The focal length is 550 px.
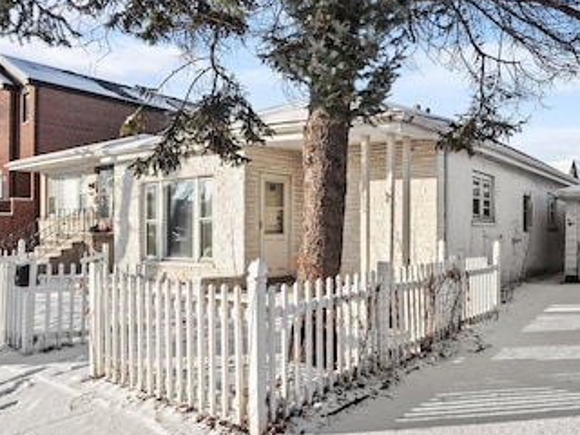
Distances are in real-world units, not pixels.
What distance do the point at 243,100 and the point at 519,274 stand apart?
31.2 ft

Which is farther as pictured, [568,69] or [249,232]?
[249,232]

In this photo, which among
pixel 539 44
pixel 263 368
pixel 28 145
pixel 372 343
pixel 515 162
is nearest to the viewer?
pixel 263 368

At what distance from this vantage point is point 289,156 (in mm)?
12677

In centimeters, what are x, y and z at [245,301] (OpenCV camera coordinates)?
(-33, 68, 450)

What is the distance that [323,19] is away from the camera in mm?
4603

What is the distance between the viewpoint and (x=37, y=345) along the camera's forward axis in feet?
23.4

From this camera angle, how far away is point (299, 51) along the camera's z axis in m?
4.91

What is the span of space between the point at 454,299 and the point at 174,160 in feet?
14.0

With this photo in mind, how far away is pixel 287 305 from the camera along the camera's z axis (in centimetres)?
446

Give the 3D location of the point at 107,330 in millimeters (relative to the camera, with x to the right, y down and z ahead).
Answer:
(-1753, 1119, 5734)

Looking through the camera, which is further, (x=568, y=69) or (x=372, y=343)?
(x=568, y=69)

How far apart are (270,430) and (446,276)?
143 inches

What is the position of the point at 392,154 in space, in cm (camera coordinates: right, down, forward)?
(186, -112, 973)

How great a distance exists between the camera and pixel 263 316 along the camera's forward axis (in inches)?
165

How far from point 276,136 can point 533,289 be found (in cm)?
689

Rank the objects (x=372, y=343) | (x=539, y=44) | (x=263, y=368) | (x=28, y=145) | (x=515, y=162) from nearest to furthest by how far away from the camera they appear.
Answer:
(x=263, y=368), (x=372, y=343), (x=539, y=44), (x=515, y=162), (x=28, y=145)

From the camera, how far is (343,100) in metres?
4.79

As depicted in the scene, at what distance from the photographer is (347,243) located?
11.8 meters

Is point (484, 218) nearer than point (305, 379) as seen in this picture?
No

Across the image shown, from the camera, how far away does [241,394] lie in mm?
4326

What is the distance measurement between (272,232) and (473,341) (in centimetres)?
631

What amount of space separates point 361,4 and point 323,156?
1.95 meters
